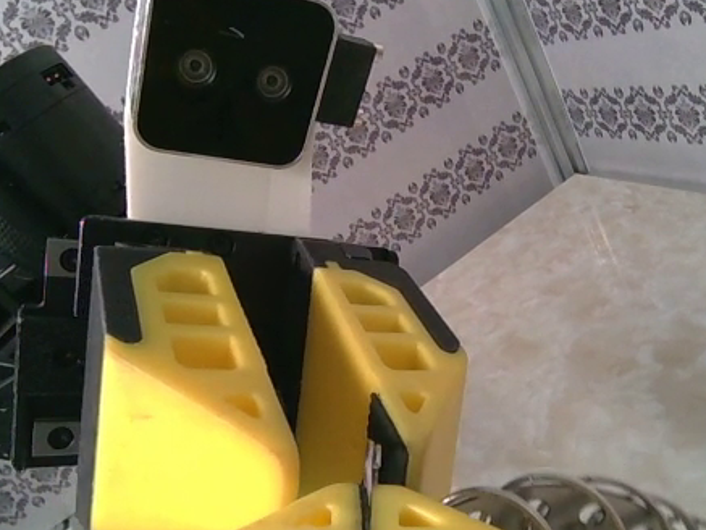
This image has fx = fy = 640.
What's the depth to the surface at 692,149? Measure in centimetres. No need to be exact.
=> 69
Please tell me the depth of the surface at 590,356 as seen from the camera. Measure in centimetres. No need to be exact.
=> 55
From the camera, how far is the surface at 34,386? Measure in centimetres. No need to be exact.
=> 15
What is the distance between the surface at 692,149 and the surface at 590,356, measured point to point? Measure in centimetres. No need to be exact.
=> 30
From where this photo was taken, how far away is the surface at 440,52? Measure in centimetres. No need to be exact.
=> 80
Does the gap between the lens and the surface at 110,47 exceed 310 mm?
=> Yes
